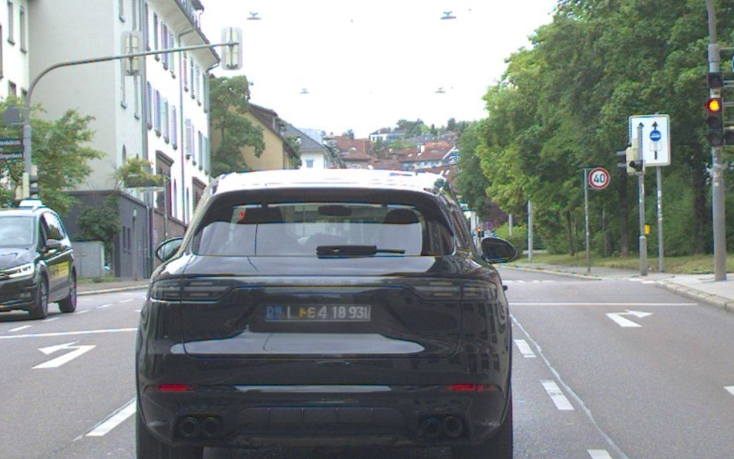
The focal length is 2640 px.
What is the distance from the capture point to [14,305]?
3785cm

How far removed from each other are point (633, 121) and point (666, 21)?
2674 millimetres

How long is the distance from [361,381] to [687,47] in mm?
58277

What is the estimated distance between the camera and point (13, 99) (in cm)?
7858

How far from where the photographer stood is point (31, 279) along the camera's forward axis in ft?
124

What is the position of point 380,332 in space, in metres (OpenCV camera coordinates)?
(0.06, 0.50, 12.90)

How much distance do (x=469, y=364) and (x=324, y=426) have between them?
30.3 inches

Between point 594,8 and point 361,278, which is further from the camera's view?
point 594,8

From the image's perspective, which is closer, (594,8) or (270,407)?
(270,407)

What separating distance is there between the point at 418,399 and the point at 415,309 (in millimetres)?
447

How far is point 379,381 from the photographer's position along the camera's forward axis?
12944 mm

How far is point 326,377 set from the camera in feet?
42.1

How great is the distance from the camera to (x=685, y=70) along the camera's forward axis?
6660 centimetres

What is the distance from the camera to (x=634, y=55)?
70.3 m

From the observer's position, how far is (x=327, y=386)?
12.9 m

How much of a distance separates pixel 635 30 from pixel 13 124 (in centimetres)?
1987

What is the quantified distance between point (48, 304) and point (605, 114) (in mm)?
43584

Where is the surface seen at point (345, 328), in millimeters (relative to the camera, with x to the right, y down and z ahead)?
(-104, 481, 12979)

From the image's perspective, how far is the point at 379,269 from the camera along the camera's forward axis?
1297 cm

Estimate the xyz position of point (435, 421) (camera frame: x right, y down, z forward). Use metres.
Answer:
(0.33, 0.92, 12.73)
